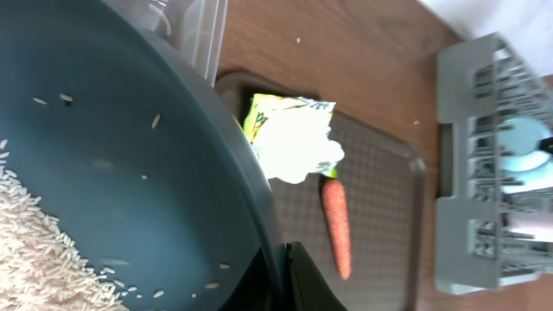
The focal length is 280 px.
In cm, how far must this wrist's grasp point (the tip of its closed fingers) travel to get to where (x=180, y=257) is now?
6.4

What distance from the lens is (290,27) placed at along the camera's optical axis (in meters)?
0.369

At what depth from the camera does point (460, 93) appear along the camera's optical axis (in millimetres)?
550

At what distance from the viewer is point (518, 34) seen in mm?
643

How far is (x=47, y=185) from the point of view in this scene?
0.485 feet

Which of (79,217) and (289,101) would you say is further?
(289,101)

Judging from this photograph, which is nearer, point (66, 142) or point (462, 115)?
point (66, 142)

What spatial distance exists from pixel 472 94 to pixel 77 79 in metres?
0.620

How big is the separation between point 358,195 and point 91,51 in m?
0.369

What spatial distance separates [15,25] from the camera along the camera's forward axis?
0.365 feet

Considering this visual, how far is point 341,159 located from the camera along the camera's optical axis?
398 mm

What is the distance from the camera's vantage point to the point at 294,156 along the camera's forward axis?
0.323 m

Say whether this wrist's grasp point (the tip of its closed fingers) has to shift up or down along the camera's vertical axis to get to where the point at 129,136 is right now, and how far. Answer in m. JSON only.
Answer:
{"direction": "up", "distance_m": 0.043}

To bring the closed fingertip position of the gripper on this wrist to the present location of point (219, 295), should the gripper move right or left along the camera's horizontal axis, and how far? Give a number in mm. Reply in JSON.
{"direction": "left", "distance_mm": 27}

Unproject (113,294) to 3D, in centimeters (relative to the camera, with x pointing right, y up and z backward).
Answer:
(-9.3, -7.8, -15.7)

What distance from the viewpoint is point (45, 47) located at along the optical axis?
11.9cm

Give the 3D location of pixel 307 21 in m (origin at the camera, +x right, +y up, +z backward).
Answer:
(0.039, 0.187, -0.386)

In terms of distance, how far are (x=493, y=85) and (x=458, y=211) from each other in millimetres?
239

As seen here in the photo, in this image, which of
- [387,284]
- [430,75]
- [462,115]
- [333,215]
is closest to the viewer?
[333,215]

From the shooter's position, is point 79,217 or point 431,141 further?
point 431,141

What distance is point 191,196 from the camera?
0.409ft

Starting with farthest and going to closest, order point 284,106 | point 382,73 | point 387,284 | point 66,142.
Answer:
point 382,73
point 387,284
point 284,106
point 66,142

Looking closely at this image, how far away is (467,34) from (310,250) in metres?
0.653

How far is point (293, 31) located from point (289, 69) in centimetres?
5.5

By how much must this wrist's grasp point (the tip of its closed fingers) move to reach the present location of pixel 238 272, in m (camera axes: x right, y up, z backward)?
(-0.017, -0.017, -0.027)

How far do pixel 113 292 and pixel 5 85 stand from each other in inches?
4.64

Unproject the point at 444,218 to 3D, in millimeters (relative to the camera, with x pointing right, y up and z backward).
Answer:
(313, -117, -525)
